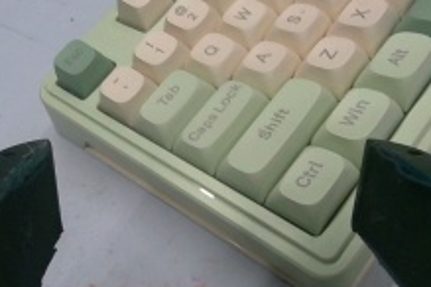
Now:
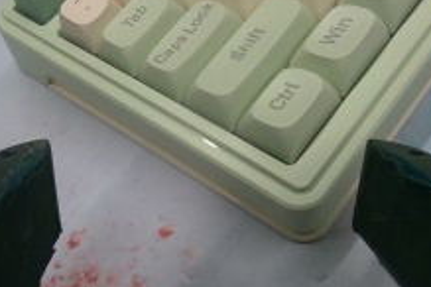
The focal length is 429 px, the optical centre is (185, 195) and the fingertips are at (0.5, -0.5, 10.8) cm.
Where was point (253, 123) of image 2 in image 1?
[281, 199]
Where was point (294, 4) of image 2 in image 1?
[314, 87]
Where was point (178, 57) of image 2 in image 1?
[209, 135]
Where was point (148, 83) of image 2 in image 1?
[181, 156]
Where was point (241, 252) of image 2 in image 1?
out of view
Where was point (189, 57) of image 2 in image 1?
[220, 135]
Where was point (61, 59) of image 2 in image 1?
[99, 131]
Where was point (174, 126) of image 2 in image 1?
[204, 195]
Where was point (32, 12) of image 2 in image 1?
[73, 88]
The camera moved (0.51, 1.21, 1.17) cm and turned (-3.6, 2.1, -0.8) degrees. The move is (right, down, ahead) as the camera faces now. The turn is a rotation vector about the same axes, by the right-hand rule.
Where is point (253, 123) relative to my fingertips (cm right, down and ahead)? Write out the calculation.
Match in image 1: (281, 199)
Lens distortion: small
Corrected for the turn = (281, 199) rotated by (3.6, -2.1, 0.8) degrees = (265, 173)
Disparity in y = 173 - 123 = 50 px
Pixels from centre = 173 - 195 = -22 px
Depth = (focal length * move down - pixels from centre * move ahead) / disparity = (429 * 1.21 - (-22) * 1.17) / 50 = (519.09 - (-25.74)) / 50 = 544.83 / 50 = 10.9 cm
Right of the camera = (x - centre x) * depth / focal length = (253 - 185) * 10.9 / 429 = 1.7 cm
Down from the camera = (y - centre y) * depth / focal length = (123 - 195) * 10.9 / 429 = -1.8 cm
From the fingertips = (right, down, depth) - fingertips = (1.7, -1.8, 10.9) - (0.5, -0.5, 10.8) = (1.2, -1.3, 0.1) cm
Is that point where the fingertips would close? maybe
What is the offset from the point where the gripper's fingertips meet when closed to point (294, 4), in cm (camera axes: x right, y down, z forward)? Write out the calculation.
Match in image 1: (314, 87)
Lens distortion: small
Corrected for the turn = (314, 87) rotated by (3.6, -2.1, 0.8) degrees = (301, 61)
Disparity in y = 61 - 4 = 57 px
Pixels from centre = 61 - 195 = -134 px
Depth = (focal length * move down - pixels from centre * move ahead) / disparity = (429 * 1.21 - (-134) * 1.17) / 57 = (519.09 - (-156.78)) / 57 = 675.87 / 57 = 11.9 cm
Right of the camera = (x - centre x) * depth / focal length = (294 - 185) * 11.9 / 429 = 3.0 cm
Down from the camera = (y - centre y) * depth / focal length = (4 - 195) * 11.9 / 429 = -5.3 cm
From the fingertips = (right, down, depth) - fingertips = (3.0, -5.3, 11.9) - (0.5, -0.5, 10.8) = (2.5, -4.8, 1.1) cm
Is that point where the fingertips would close? no
